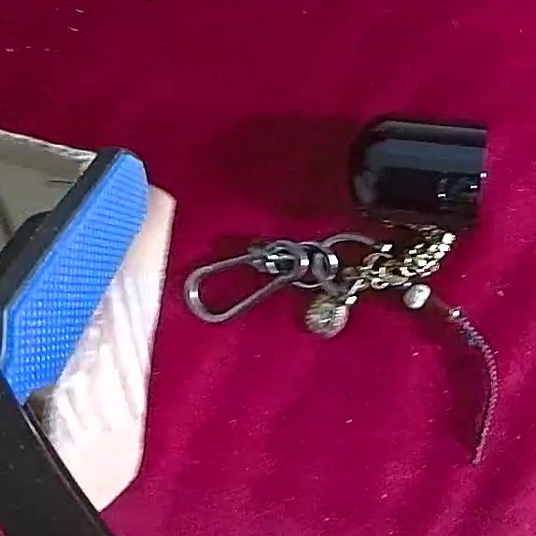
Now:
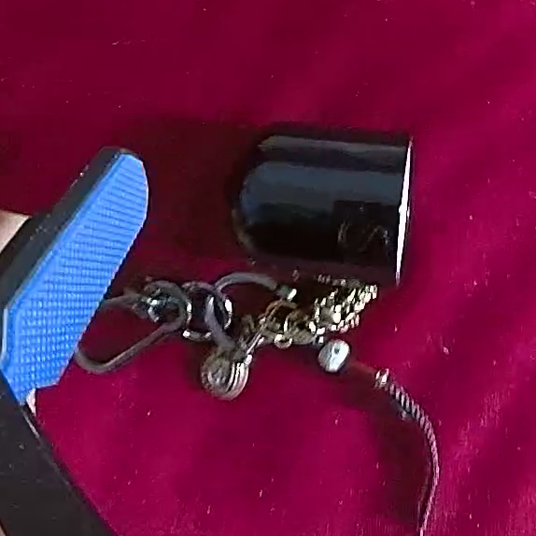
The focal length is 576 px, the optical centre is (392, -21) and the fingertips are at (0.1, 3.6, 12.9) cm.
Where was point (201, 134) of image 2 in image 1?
[308, 125]
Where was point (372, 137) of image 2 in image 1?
[459, 123]
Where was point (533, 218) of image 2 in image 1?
out of view
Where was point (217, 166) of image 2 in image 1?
[329, 148]
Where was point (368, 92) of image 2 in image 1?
[442, 94]
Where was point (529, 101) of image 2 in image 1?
out of view
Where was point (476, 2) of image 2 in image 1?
[523, 29]
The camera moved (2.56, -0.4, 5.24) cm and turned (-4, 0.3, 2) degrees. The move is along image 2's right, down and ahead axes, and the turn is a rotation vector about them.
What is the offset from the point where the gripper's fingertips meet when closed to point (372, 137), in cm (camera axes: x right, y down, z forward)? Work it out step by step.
In image 1: (459, 123)
Lens distortion: small
With the camera's turn undone = (459, 123) rotated by (4, -0.3, -2) degrees = (459, 79)
Parallax in x = 459 - 372 = 87 px
Pixels from centre = 459 - 392 = 67 px
Depth = (focal length × move right - pixels from centre × move ahead) / parallax = (576 × 2.56 - 67 × 5.24) / 87 = (1474.56 - 351.08) / 87 = 1123.48 / 87 = 12.9 cm
Right of the camera = (x - centre x) × depth / focal length = (372 - 392) × 12.9 / 576 = -0.4 cm
Down from the camera = (y - centre y) × depth / focal length = (137 - (-21)) × 12.9 / 576 = 3.5 cm
From the fingertips = (right, down, depth) - fingertips = (-0.4, 3.5, 12.9) - (0.1, 3.6, 12.9) = (-0.5, -0.1, 0.0) cm
Between the fingers? yes
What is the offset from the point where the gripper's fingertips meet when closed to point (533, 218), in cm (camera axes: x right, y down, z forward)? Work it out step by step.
In image 1: out of view, so can't triangulate
Depth ≈ 14.2 cm
Right of the camera ≈ 3.8 cm
Down from the camera ≈ 6.4 cm
From the fingertips = (right, down, depth) - fingertips = (3.8, 6.4, 14.2) - (0.1, 3.6, 12.9) = (3.7, 2.8, 1.3) cm
Between the fingers? no
